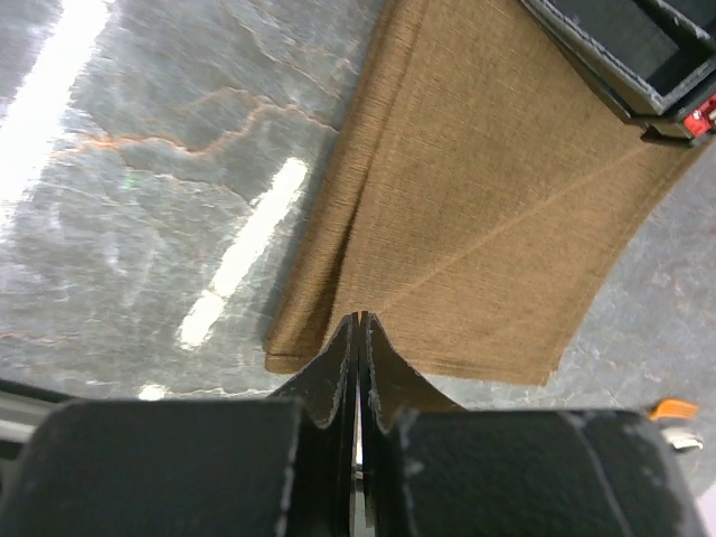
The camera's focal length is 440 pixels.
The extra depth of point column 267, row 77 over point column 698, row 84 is 1.7 inches.
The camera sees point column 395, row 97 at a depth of 8.1 inches.
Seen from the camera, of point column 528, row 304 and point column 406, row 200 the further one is point column 528, row 304.
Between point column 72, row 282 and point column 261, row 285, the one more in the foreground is point column 72, row 282.
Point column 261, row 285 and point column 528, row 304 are 7.4 inches apart.
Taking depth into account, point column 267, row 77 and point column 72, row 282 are 4.9 inches apart.
